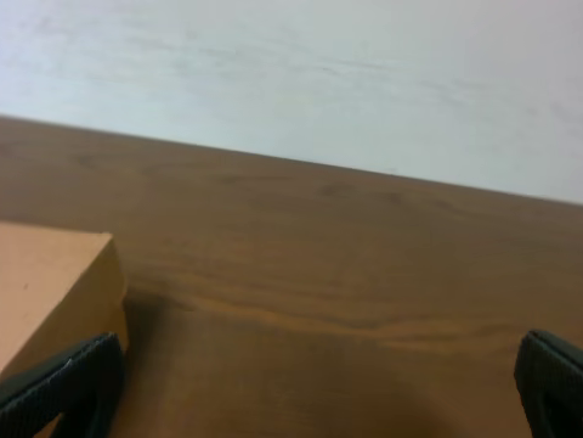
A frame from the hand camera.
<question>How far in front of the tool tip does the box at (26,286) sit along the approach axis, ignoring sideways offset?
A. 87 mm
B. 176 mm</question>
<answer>A</answer>
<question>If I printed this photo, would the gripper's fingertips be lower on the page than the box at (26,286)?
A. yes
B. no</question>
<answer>A</answer>
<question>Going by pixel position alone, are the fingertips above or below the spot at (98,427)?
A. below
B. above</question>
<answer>B</answer>
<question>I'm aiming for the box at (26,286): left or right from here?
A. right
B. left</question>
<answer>B</answer>
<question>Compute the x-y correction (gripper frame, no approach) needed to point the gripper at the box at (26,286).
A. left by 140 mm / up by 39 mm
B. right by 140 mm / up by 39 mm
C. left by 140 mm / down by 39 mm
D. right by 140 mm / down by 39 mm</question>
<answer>C</answer>
